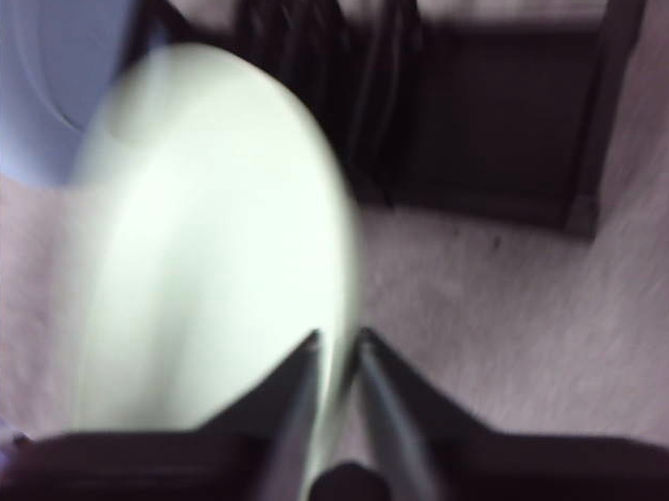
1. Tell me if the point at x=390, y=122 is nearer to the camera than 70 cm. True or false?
true
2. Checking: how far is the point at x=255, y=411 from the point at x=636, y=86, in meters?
About 0.269 m, straight-line.
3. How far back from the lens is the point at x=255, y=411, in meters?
The camera is 0.086 m from the point at x=255, y=411.
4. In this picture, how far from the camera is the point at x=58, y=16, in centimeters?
It's about 27.5 cm away.
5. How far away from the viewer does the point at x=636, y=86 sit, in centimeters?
Close to 25.4 cm.
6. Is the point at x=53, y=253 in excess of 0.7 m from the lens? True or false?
false
